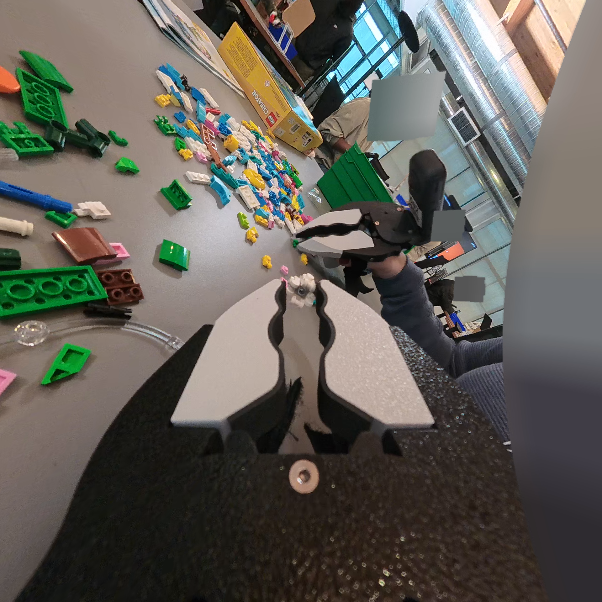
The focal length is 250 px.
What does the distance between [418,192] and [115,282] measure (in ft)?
0.946

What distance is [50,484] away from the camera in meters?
0.075

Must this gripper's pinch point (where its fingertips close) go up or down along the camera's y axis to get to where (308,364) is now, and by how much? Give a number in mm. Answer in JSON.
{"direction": "down", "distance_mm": 63}

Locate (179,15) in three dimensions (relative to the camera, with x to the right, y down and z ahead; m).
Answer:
(-0.193, -0.454, 0.401)

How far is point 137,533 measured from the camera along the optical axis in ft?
0.139

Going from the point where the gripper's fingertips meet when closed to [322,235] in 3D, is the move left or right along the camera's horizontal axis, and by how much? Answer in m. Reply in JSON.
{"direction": "right", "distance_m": 0.028}

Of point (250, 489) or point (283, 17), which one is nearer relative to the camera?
point (250, 489)

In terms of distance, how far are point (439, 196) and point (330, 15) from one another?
9.770 ft

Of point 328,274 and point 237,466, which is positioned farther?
point 328,274

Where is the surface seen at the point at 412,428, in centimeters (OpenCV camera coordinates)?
(2.8, 3.2, 6.2)

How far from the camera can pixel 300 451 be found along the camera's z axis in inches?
6.28

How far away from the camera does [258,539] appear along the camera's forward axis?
4.2 cm

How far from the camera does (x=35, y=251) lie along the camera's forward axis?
0.327 ft

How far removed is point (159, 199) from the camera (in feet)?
0.558

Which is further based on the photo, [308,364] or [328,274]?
[328,274]

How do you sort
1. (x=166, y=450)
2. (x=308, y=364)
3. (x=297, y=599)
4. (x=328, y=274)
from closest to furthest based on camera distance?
(x=297, y=599)
(x=166, y=450)
(x=308, y=364)
(x=328, y=274)

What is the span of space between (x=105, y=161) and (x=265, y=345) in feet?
0.512

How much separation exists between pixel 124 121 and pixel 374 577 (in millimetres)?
260

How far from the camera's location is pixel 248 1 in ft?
5.772

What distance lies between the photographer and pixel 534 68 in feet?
11.903

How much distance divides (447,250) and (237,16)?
15.398 ft

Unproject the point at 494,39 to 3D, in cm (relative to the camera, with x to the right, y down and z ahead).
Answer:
(258.6, -349.5, 337.3)

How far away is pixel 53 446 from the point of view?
0.079 metres

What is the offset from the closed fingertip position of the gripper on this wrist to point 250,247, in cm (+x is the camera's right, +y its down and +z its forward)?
(-4.7, -4.0, 9.0)

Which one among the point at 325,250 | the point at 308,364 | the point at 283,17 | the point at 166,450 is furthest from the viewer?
the point at 283,17

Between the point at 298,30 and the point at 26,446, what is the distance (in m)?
3.150

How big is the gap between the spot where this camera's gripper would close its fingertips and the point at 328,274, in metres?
0.227
